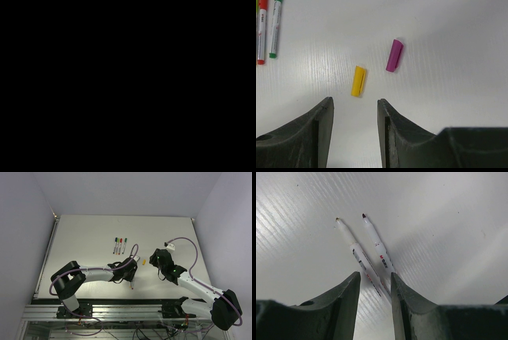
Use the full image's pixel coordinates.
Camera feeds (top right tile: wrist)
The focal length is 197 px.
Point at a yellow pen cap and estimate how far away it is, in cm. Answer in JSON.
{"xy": [358, 80], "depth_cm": 26.8}
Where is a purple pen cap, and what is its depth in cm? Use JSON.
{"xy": [395, 54], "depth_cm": 25.4}
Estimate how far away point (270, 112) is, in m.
0.324
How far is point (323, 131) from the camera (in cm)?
11.2
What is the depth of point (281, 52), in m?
0.330
